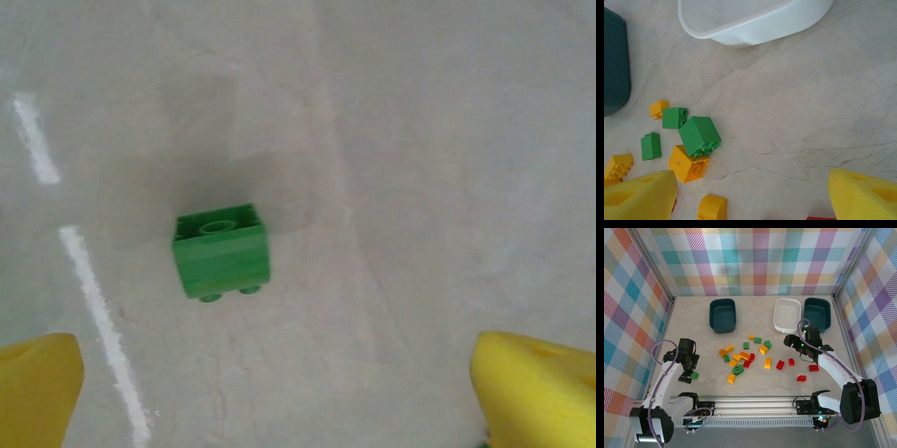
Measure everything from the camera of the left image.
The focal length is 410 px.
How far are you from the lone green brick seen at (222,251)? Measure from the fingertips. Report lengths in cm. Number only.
5.1

